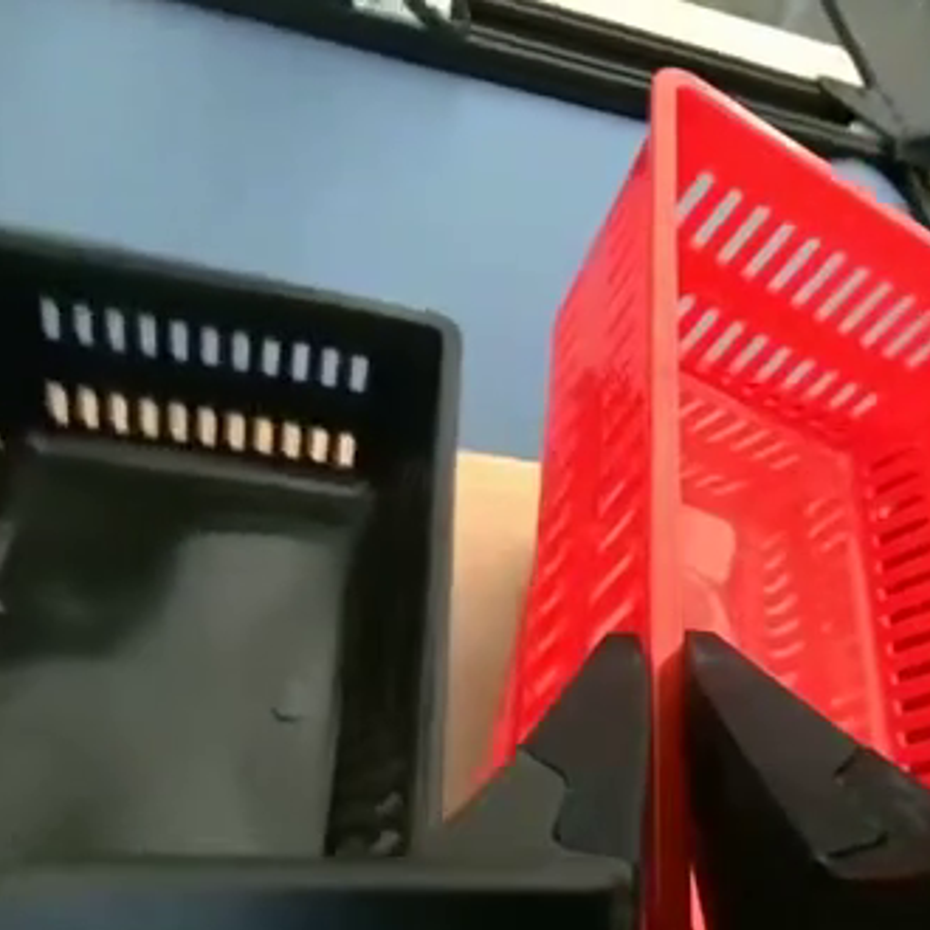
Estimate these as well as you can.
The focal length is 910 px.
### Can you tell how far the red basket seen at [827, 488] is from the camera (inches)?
9.0

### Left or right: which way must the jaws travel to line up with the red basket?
right

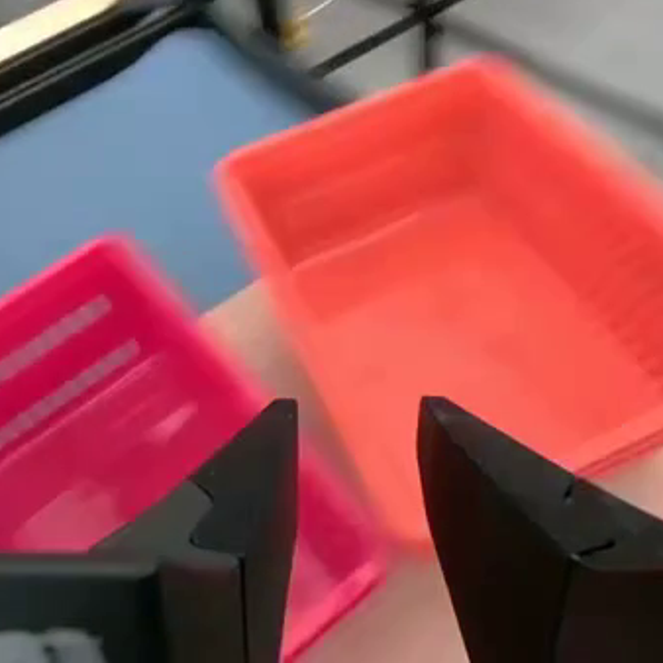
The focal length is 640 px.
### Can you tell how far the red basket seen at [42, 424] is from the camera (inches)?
9.9

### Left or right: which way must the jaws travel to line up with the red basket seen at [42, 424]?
left

